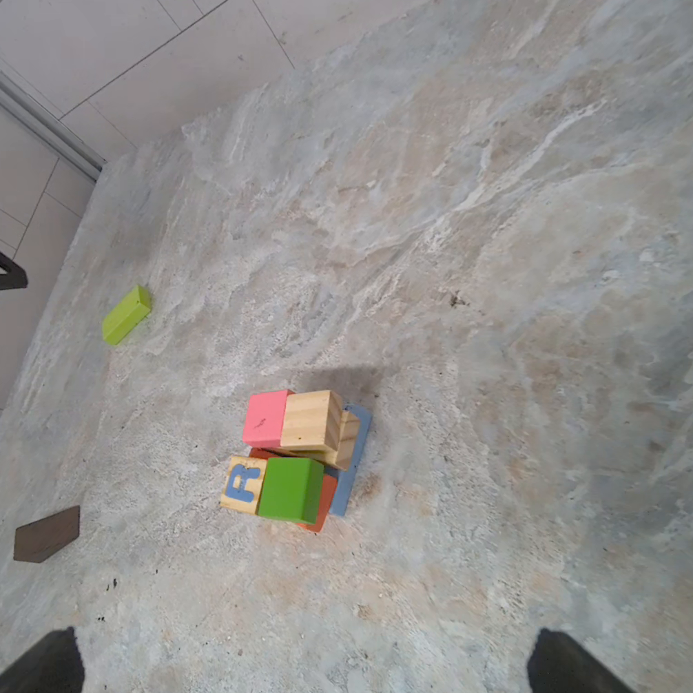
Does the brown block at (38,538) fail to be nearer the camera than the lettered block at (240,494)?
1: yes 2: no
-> 1
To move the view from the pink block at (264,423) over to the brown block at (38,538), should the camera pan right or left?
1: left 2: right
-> 1
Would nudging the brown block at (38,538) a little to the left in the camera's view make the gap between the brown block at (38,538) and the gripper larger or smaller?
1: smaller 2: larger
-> 2
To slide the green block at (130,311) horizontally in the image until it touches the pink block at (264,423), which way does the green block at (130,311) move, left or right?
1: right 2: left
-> 1
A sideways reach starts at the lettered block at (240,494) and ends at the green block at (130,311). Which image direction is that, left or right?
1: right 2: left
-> 2
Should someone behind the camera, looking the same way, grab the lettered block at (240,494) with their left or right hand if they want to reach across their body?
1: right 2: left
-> 1
